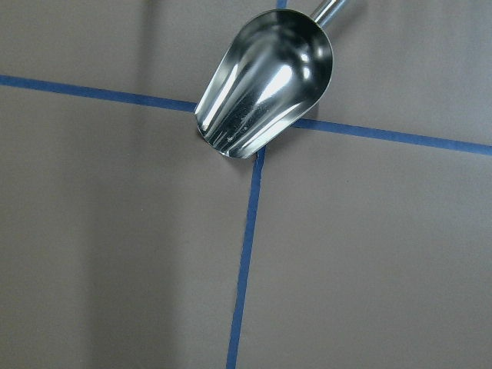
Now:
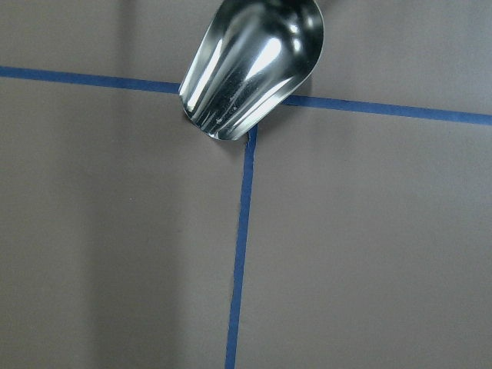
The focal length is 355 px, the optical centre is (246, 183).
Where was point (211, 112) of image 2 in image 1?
[223, 131]
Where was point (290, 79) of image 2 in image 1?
[299, 104]
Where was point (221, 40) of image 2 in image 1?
[237, 65]
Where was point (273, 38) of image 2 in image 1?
[284, 65]
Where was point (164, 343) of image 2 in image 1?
[167, 351]
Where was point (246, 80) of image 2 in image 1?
[258, 103]
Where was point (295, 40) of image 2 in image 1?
[305, 68]
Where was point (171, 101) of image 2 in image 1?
[185, 119]
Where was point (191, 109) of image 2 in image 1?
[205, 128]
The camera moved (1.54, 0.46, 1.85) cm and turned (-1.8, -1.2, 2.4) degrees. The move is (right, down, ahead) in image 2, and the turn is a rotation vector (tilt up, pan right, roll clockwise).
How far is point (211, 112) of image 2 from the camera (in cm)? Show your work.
Match in image 1: (223, 131)
Lens distortion: small
Without the rotation = (223, 131) rotated by (1.8, 1.2, -2.4) degrees = (228, 120)
Disparity in x = 228 - 211 = 17 px
Pixels from centre = 228 - 246 = -18 px
Depth = (focal length * move right - pixels from centre * move ahead) / disparity = (355 * 1.54 - (-18) * 1.85) / 17 = (546.7 - (-33.3)) / 17 = 580 / 17 = 34.1 cm
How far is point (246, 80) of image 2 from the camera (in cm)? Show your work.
Match in image 1: (258, 103)
Lens distortion: small
Without the rotation = (258, 103) rotated by (1.8, 1.2, -2.4) degrees = (262, 91)
Disparity in x = 262 - 246 = 16 px
Pixels from centre = 262 - 246 = 16 px
Depth = (focal length * move right - pixels from centre * move ahead) / disparity = (355 * 1.54 - 16 * 1.85) / 16 = (546.7 - 29.6) / 16 = 517.1 / 16 = 32.3 cm
